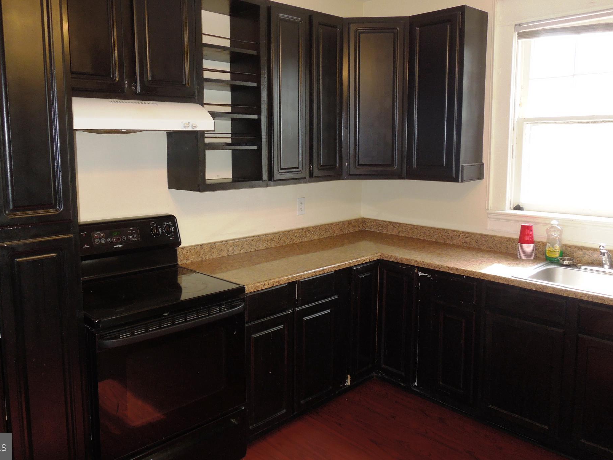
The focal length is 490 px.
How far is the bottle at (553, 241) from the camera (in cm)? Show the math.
Edge pixels: (553, 219), (553, 262)
Actual size ≈ 25.0 cm
Size in the image = 262 − 219 = 43 px
Depth = focal length × actual size ÷ size in the image = 490 × 25.0 ÷ 43 = 284.9 cm
